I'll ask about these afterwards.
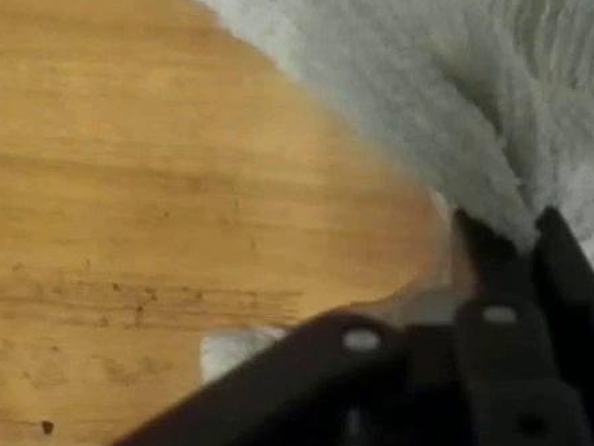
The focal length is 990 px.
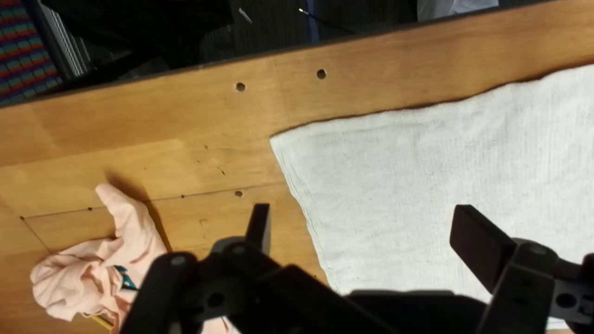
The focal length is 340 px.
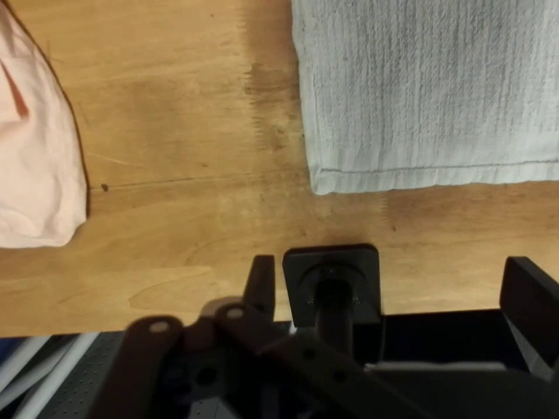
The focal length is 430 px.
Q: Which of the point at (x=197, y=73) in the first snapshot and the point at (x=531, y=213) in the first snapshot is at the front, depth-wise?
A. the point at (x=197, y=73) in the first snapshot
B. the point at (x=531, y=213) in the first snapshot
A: B
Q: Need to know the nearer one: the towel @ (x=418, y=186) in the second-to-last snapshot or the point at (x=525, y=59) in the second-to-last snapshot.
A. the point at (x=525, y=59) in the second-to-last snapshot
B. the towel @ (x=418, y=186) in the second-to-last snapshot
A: A
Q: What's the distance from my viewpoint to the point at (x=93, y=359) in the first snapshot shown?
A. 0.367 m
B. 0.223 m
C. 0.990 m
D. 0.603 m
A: A
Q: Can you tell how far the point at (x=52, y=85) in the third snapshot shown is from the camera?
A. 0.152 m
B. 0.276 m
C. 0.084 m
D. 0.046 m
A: B
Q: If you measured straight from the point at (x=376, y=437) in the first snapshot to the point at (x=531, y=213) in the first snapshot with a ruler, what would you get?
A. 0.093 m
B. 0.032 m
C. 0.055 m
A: C
